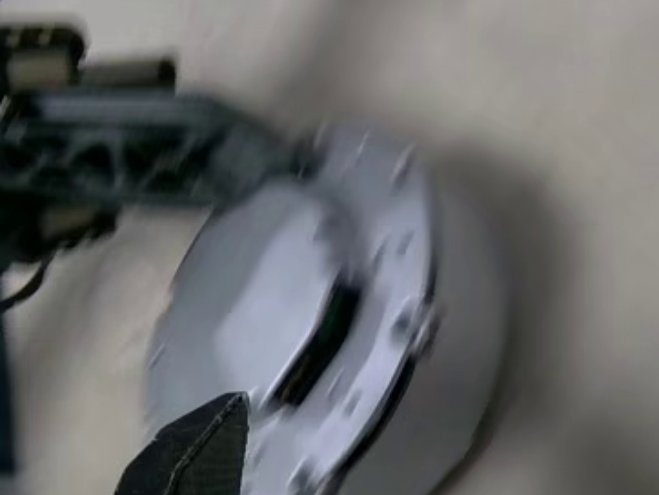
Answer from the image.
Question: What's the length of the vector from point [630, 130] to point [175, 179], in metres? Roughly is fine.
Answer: Best guess: 0.09 metres.

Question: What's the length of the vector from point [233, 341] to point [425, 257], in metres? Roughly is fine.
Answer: Best guess: 0.04 metres.

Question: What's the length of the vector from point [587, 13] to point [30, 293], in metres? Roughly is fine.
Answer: Best guess: 0.27 metres.

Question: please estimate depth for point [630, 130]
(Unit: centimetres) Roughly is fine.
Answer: It's about 13 centimetres away.

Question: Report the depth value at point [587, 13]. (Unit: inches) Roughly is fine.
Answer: Somewhere near 6 inches.

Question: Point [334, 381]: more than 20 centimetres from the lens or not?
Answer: no

